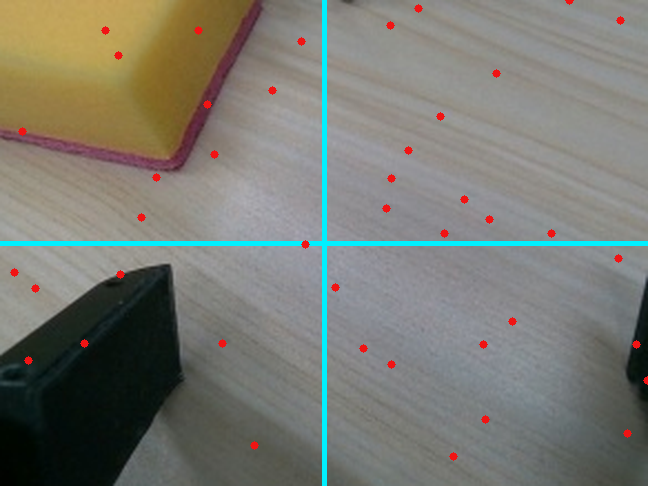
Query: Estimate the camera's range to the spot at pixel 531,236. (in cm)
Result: 11.1 cm
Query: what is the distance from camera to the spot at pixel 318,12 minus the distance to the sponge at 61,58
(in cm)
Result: 4.5 cm
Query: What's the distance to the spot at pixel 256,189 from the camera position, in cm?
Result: 12.0 cm
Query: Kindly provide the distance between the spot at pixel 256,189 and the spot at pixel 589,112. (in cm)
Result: 9.2 cm
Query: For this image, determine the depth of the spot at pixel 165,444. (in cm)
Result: 9.4 cm
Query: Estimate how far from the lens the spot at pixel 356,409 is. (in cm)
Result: 9.5 cm
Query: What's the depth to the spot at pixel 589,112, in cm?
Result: 12.7 cm
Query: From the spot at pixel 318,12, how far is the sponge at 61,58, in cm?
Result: 7.7 cm
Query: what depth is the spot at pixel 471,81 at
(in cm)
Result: 13.4 cm
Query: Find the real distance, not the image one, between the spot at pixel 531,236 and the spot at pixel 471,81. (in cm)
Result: 5.0 cm
